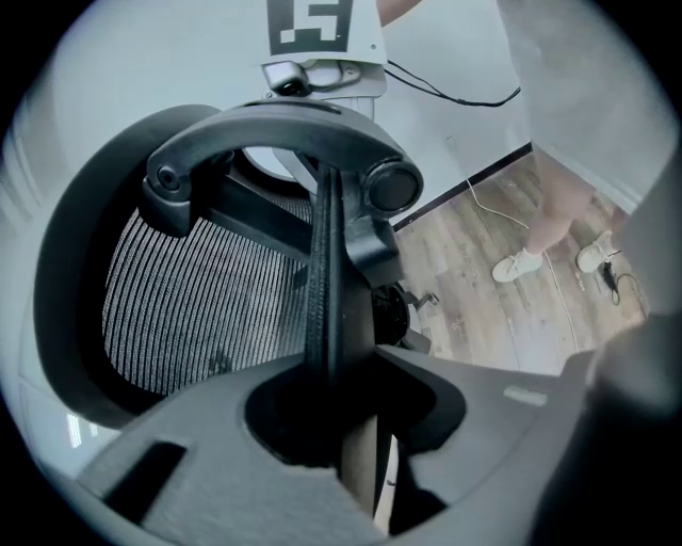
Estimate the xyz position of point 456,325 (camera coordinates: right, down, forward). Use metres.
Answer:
(0.584, 0.282, 0.712)

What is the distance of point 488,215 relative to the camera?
0.68 meters

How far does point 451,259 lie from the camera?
81.8 cm

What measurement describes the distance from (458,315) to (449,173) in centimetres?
77.8

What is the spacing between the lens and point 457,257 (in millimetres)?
790

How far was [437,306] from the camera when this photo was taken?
819mm

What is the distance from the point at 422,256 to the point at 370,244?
1000 millimetres

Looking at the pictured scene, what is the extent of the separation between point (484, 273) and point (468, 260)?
0.11 metres

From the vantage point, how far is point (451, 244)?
32.77 inches

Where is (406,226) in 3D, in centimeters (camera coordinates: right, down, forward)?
(45.8, -33.0, 111.1)

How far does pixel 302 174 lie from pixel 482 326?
0.93m

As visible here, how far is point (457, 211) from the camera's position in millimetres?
832

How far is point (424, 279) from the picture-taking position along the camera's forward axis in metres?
0.92

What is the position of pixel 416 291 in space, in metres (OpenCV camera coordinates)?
(0.446, 0.124, 0.941)

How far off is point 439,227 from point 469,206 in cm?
22.6

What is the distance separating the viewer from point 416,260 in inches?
39.01

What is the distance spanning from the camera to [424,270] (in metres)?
0.93
